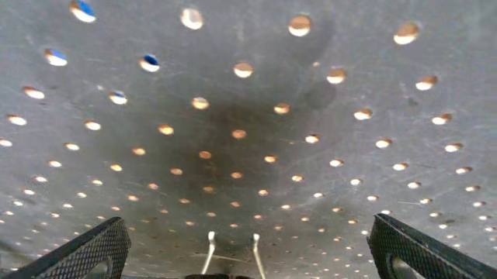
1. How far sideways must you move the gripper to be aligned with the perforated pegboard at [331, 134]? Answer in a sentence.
The left/right displacement of the perforated pegboard at [331, 134] relative to the tool tip is 3.0 centimeters to the right.
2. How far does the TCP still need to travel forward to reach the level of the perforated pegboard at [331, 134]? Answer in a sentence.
The forward distance from the fingertips along the gripper's pointing direction to the perforated pegboard at [331, 134] is 1.0 centimeters.
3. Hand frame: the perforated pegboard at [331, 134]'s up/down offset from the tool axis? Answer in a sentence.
Seen from the wrist camera, the perforated pegboard at [331, 134] sits off the gripper axis vertically, at 3.8 centimeters up.
